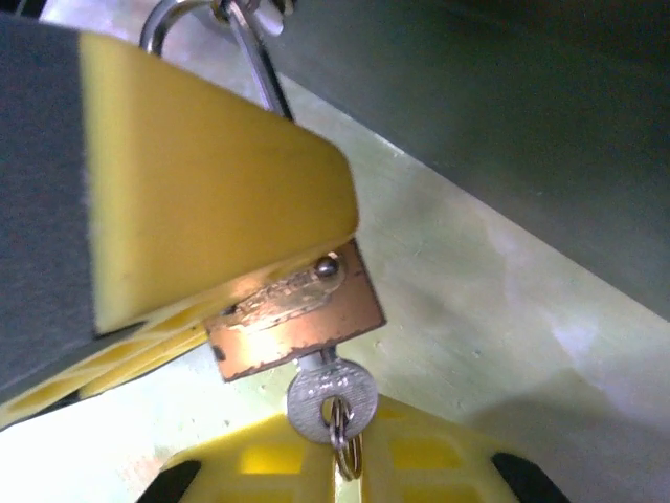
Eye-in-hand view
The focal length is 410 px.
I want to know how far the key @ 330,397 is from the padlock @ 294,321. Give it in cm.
1.6 centimeters
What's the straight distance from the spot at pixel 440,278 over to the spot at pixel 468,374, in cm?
2.4 centimeters
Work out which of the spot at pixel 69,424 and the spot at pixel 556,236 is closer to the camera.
the spot at pixel 556,236
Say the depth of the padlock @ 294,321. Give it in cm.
6.5 centimeters
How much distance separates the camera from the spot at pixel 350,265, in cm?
6.6 centimeters
